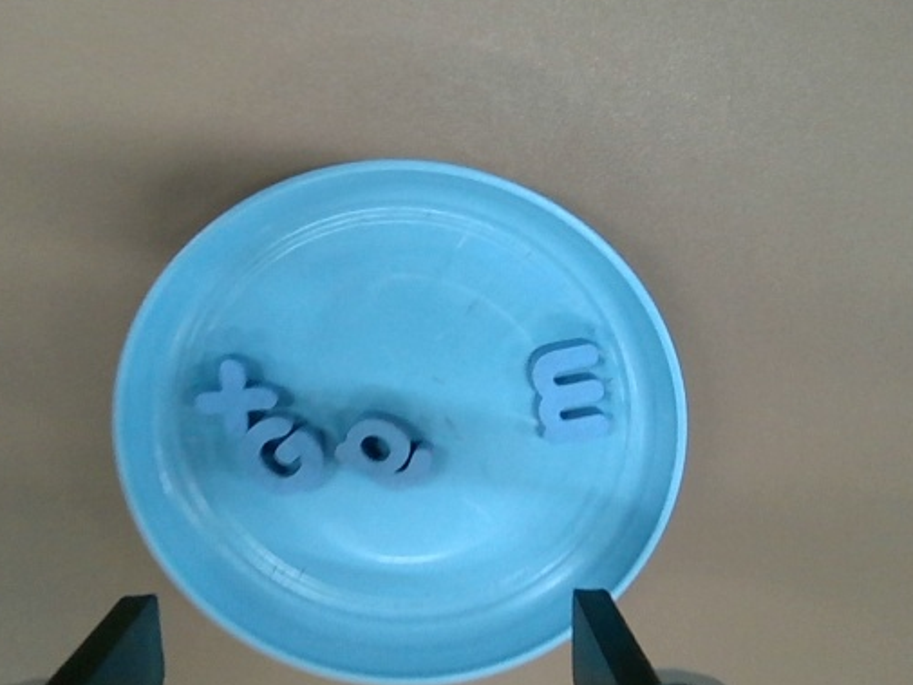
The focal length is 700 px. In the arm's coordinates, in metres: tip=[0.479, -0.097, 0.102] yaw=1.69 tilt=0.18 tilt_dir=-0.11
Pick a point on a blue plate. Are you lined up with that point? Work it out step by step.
Blue plate: pixel (398, 293)
Spot straight below the gripper: (390, 440)
Offset right in the image ≈ 0.003 m
Offset up in the image ≈ 0.053 m
Image right, in the arm's axes = (cos(yaw), sin(yaw)) = (cos(1.69), sin(1.69)) = (-0.119, 0.993)
Image up, in the arm's axes = (-sin(yaw), cos(yaw)) = (-0.993, -0.119)
Move = offset right × image right + offset up × image up = 0.003 × (-0.119, 0.993) + 0.053 × (-0.993, -0.119) = (-0.053, -0.003) m
Goal = tip + move = (0.479, -0.097) + (-0.053, -0.003) = (0.426, -0.100) m
Length of the move = √((-0.053)² + (-0.003)²) = 0.053 m
Lined up (within 0.02 m)? 0.053 ≥ 0.02, so no
